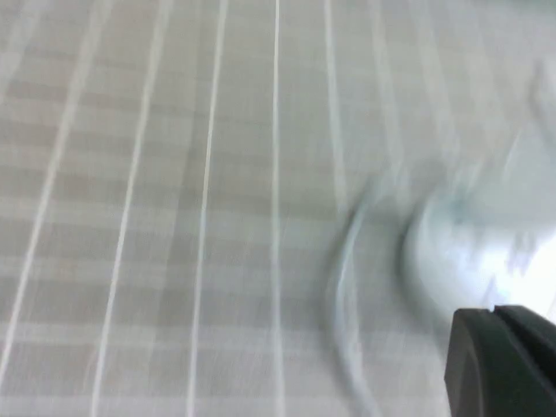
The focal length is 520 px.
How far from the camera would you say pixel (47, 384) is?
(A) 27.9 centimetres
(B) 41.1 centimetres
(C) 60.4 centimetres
(A)
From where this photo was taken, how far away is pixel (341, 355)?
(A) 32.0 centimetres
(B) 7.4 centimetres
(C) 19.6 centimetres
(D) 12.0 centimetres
(A)
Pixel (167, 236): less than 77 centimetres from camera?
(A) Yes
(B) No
(A)
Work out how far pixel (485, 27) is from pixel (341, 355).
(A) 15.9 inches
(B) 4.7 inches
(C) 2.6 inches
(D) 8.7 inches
(A)
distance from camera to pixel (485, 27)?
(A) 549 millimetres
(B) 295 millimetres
(A)
